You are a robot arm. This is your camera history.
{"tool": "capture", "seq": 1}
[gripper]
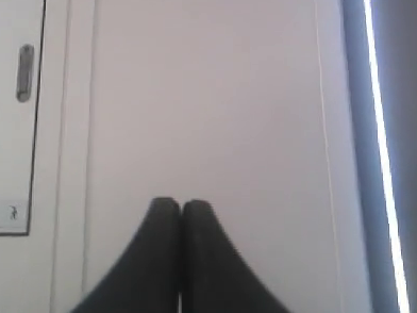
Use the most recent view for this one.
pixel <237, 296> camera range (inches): 3.2
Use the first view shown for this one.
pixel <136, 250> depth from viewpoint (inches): 3.6
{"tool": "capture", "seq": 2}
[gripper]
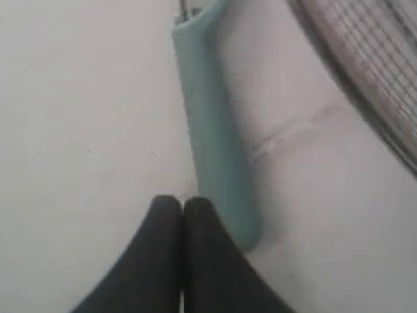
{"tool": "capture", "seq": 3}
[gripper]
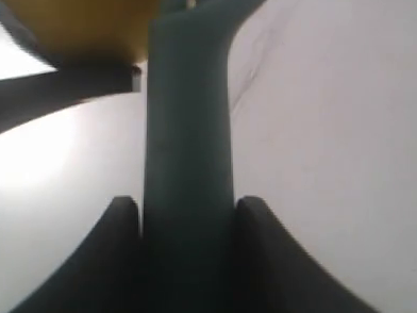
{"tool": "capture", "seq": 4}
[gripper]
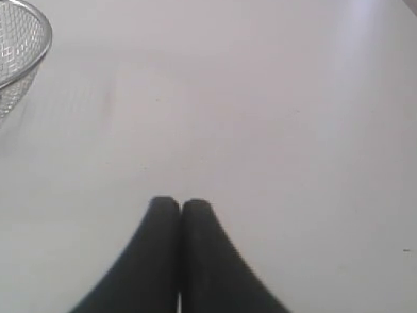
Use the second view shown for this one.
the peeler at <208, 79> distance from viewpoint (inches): 8.5
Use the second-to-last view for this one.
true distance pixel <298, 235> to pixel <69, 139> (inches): 9.7
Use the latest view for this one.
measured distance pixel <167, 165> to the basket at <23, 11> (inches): 7.5
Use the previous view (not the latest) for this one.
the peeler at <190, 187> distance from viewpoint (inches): 4.1
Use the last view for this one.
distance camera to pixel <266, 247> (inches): 12.9
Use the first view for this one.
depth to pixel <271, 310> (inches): 3.1
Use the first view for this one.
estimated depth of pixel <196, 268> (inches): 3.6
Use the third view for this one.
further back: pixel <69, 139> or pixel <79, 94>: pixel <69, 139>
